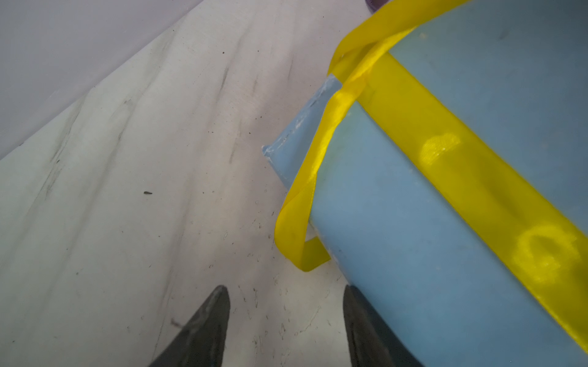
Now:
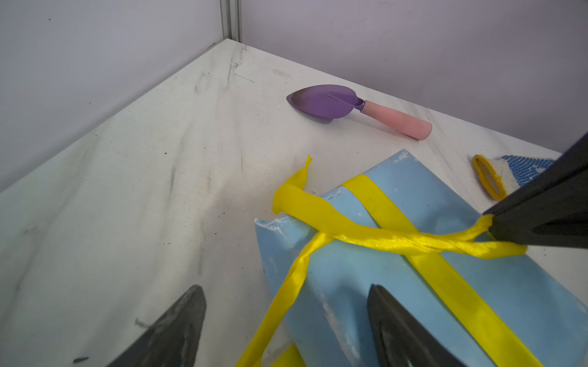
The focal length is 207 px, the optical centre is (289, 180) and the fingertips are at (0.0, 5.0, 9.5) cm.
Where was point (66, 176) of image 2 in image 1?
[150, 64]
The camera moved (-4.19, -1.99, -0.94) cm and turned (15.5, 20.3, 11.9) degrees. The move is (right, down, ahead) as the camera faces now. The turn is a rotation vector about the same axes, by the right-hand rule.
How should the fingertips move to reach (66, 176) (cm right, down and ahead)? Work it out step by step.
Same point in image 1: (150, 64)
Lens distortion: small
Corrected for the turn = (150, 64) rotated by (-15.5, -20.3, -11.9) degrees = (6, 145)
Disparity in x = 6 - 66 = -60 px
Pixels from centre = 6 - 289 = -283 px
Depth = (focal length * move right - pixels from centre * move ahead) / disparity = (207 * (-4.19) - (-283) * (-0.94)) / (-60) = (-867.33 - 266.02) / (-60) = -1133.35 / (-60) = 18.9 cm
Right of the camera ≈ -20.5 cm
Down from the camera ≈ -0.3 cm
From the fingertips = (right, down, depth) - fingertips = (-20.5, -0.3, 18.9) - (0.0, 5.0, 9.5) = (-20.5, -5.3, 9.4) cm
Between the fingers? no
